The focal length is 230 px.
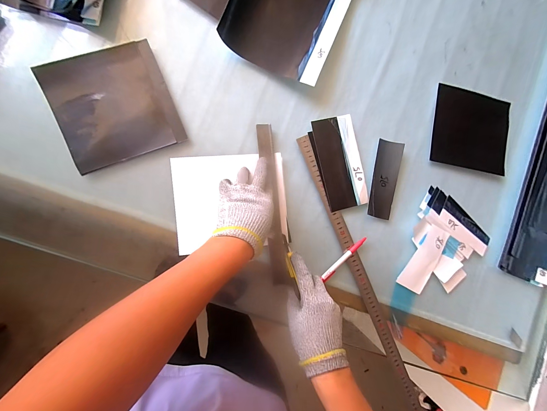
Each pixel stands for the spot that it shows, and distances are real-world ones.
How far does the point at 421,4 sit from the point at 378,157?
33.9cm

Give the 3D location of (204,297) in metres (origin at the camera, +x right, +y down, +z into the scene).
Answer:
(-0.075, 0.100, 0.253)

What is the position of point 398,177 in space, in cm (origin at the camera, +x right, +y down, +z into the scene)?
(25.2, -5.7, 46.8)

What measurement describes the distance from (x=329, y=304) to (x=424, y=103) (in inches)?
17.93

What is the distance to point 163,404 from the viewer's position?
0.984 feet

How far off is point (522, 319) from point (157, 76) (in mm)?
896

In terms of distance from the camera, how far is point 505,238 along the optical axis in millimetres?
490

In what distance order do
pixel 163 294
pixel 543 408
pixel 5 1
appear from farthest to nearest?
pixel 543 408
pixel 5 1
pixel 163 294

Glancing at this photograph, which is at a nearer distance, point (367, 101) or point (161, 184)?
point (161, 184)

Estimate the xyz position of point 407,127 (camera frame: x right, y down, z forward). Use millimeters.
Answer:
(277, -162, 482)

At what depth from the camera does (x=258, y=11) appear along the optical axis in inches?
17.05

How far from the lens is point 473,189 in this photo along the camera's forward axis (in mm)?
503

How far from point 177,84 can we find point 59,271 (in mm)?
1075

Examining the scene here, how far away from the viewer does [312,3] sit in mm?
445

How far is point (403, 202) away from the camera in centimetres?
46.9

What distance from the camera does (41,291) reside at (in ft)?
3.170

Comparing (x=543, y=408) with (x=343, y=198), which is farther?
(x=543, y=408)

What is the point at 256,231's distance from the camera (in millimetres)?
323

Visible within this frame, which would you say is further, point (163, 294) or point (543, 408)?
point (543, 408)

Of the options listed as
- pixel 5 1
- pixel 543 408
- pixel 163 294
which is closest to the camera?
pixel 163 294

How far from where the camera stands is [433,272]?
1.549 ft

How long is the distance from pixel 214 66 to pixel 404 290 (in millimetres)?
562

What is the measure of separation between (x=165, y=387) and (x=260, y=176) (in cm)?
32.6
